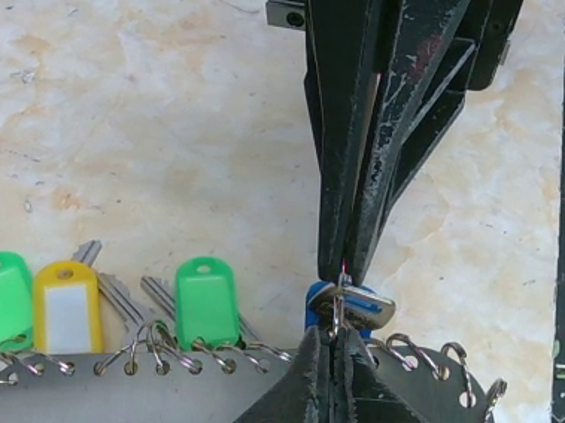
<question>How far does the spot at pixel <152, 320> lie from the point of view of this shot in cm? Reply in plain English.</question>
<answer>About 21.6 centimetres from the camera.</answer>
<question>Which would the camera see as farther away: the spot at pixel <102, 194> or the spot at pixel <360, 252>? Reply in plain English.</question>
<answer>The spot at pixel <102, 194> is further away.</answer>
<question>Which is further off, the spot at pixel <404, 301> or the spot at pixel <79, 91>? Reply in plain English.</question>
<answer>I think the spot at pixel <79, 91>.</answer>
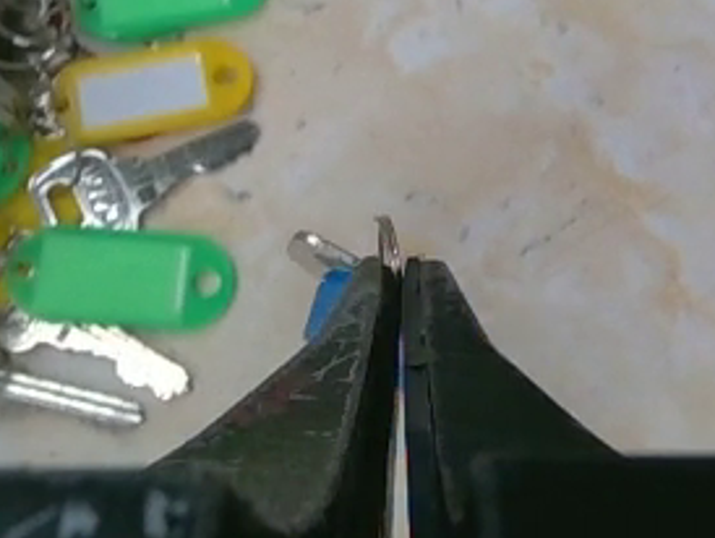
<question>How far does the spot at pixel <191, 238> lie from the point of view of this shot in cm? Reply in plain English.</question>
<answer>About 23.4 centimetres from the camera.</answer>
<question>Which would the camera see as farther away: the spot at pixel <604, 19> or the spot at pixel <298, 406>? Reply in plain English.</question>
<answer>The spot at pixel <604, 19> is further away.</answer>
<question>Which is further off, the spot at pixel <298, 434> or the spot at pixel <452, 215>? Reply in plain English.</question>
<answer>I think the spot at pixel <452, 215>.</answer>
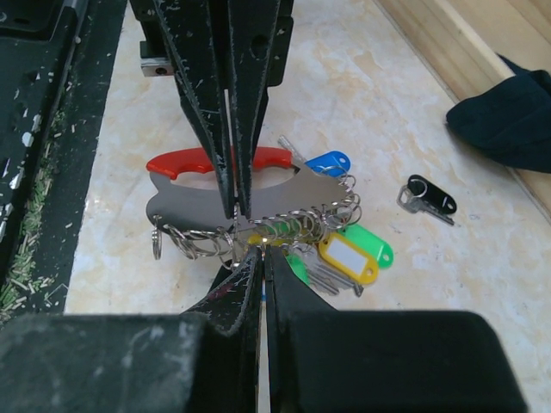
<question>How far does the spot at pixel <333, 327> lie from the point of view of this shot in cm? Reply in plain English.</question>
<answer>About 3.4 centimetres from the camera.</answer>
<question>Which would the camera see as farther away: the spot at pixel <201, 65> or the spot at pixel <382, 382>? Reply in plain English.</question>
<answer>The spot at pixel <201, 65> is further away.</answer>
<question>Which is further off, the spot at pixel <451, 40> or the spot at pixel <339, 243>? Reply in plain English.</question>
<answer>I think the spot at pixel <451, 40>.</answer>
